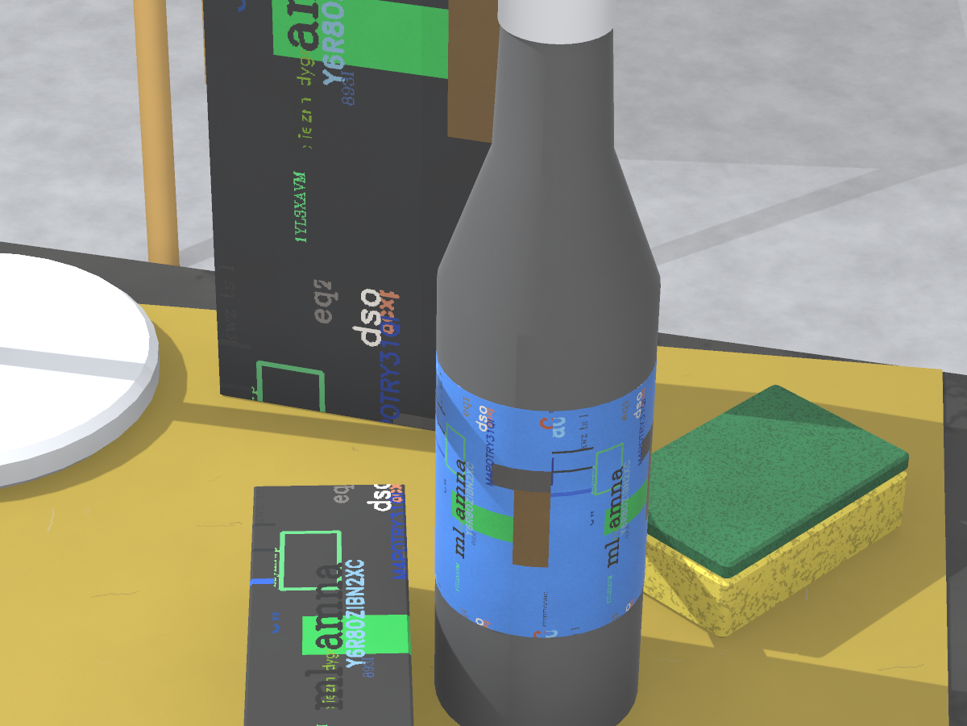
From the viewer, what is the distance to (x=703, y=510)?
2.726 ft

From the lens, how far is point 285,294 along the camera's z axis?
2.968ft

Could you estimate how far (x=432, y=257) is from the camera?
881mm

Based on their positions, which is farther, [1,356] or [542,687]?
[1,356]

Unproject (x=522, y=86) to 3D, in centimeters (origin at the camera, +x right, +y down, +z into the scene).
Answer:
(1.0, -6.9, 68.8)

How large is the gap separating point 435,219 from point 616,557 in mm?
164

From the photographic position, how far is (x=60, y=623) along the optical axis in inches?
32.53

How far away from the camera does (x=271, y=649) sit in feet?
2.48

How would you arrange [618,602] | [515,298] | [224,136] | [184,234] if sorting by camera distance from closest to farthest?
[515,298], [618,602], [224,136], [184,234]

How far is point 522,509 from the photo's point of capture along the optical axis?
2.417ft

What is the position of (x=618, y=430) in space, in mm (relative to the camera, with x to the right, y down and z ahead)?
(36, 18, 730)

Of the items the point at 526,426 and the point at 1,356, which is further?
the point at 1,356

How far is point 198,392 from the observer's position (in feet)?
3.07

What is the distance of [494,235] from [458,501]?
83 mm

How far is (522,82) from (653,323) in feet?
0.26

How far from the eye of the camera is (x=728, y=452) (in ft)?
2.81

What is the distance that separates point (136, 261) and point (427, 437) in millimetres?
160

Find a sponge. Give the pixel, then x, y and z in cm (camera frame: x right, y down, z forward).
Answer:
(764, 506), at (8.6, 4.4, 83.3)
